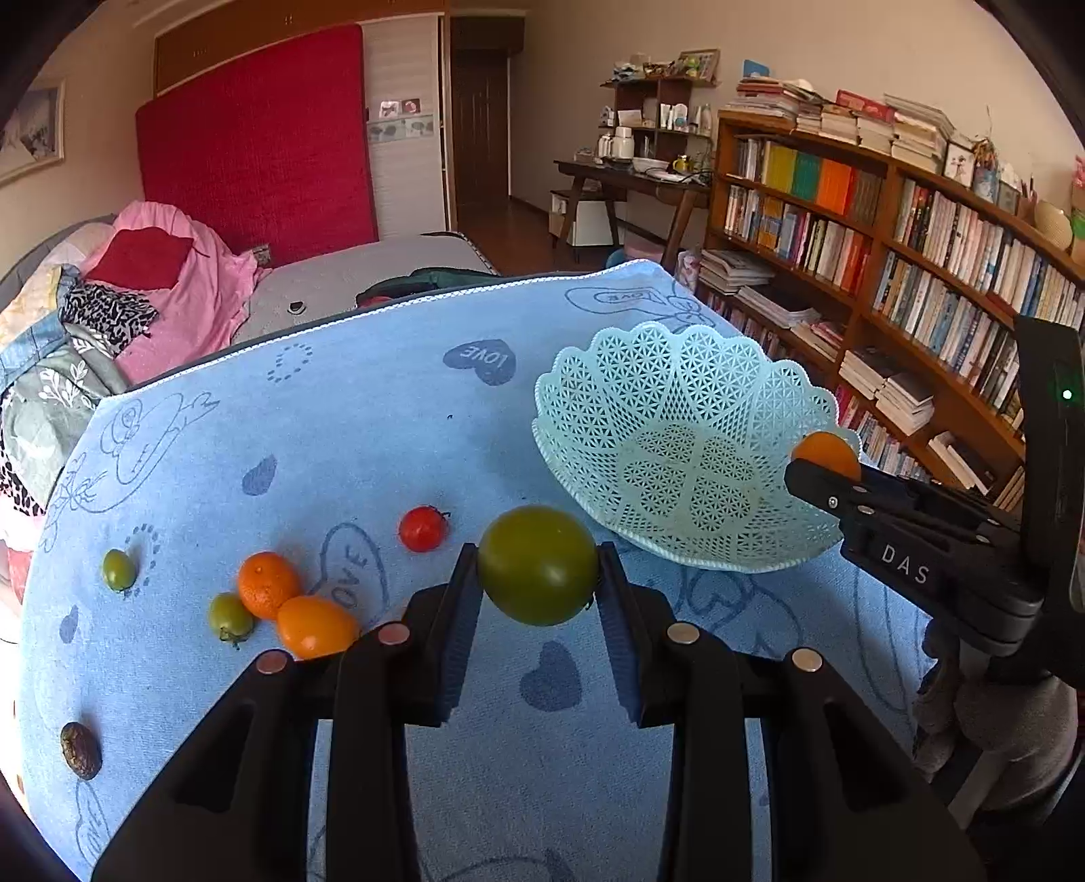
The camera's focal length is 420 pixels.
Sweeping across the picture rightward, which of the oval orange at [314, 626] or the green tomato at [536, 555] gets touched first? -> the oval orange
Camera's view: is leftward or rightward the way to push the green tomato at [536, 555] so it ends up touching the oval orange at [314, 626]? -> leftward
